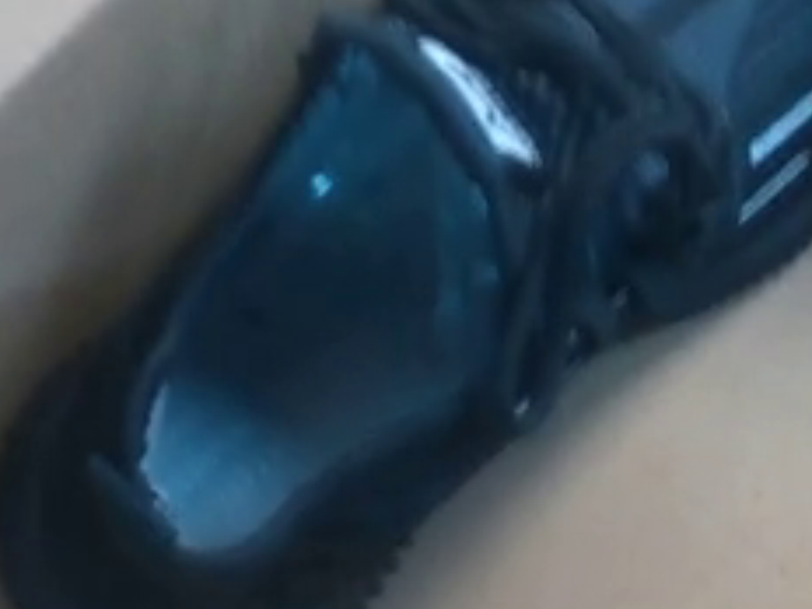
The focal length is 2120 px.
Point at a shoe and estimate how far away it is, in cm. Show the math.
Pixel: (502, 239)
Opposite edges: (312, 47), (580, 365)
Size in pixels = √((580 − 312)² + (365 − 47)²) = 416 px
True size ≈ 9.1 cm
Depth = focal length × true size ÷ size in pixels = 2120 × 9.1 ÷ 416 = 46.4 cm
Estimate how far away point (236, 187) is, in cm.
47.7
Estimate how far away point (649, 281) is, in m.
0.47
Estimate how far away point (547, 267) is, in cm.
43.6
